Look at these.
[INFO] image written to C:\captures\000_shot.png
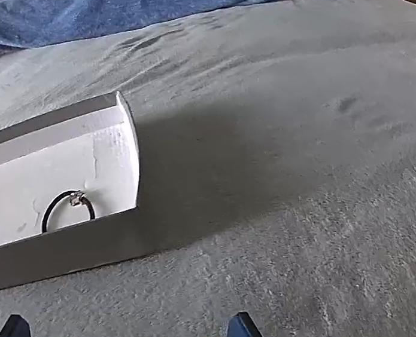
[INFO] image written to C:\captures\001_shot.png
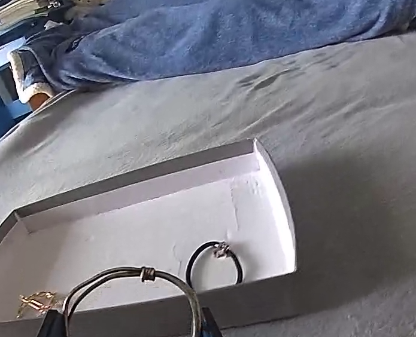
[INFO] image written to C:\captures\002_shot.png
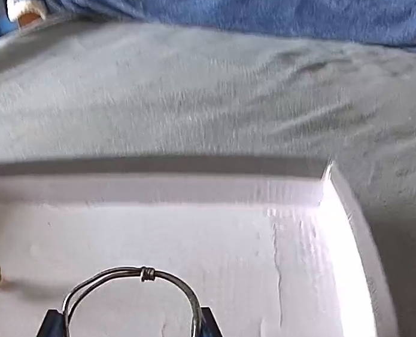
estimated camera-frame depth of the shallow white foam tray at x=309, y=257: 0.195 metres
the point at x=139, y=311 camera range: 0.168 metres
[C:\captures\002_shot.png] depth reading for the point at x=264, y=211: 0.226 metres
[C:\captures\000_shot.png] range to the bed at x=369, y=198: 0.231 metres
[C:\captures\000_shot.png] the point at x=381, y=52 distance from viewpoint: 0.468 metres
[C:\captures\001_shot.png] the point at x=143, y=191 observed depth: 0.378 metres
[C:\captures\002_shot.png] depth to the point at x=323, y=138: 0.324 metres
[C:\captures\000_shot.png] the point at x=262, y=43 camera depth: 0.543 metres
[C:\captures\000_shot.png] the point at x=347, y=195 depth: 0.237 metres
